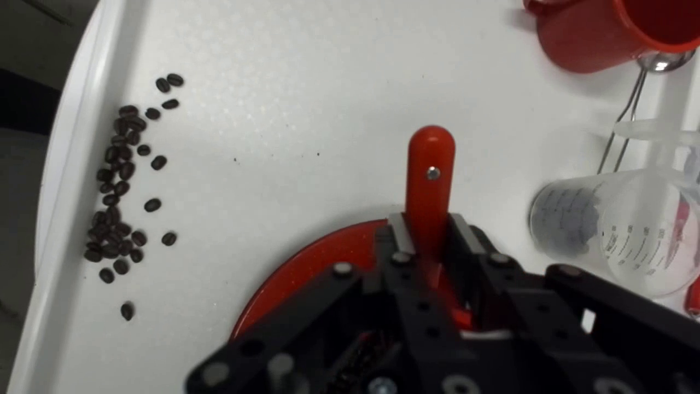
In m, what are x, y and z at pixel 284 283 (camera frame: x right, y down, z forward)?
(-0.045, 0.060, 0.278)

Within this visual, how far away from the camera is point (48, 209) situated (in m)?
0.266

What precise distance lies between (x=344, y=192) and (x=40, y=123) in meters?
0.588

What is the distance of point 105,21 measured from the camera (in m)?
0.255

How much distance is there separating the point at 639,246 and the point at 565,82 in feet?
0.483

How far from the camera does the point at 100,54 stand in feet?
0.846

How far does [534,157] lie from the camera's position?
13.05 inches

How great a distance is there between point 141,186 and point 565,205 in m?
0.297

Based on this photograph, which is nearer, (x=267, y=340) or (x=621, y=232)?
(x=267, y=340)

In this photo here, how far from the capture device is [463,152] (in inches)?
12.63

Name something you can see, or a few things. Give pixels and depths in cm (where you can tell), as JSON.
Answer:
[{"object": "red plate", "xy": [307, 273]}, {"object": "spoon", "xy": [662, 62], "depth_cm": 33.2}]

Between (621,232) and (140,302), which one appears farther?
(140,302)

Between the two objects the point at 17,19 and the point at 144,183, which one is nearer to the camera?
the point at 144,183

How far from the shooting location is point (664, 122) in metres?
0.345

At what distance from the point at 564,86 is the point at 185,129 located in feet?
0.989

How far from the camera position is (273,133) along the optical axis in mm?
294

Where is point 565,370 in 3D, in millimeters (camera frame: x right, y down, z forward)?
(41, 33, 75)

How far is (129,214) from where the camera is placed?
11.06 inches
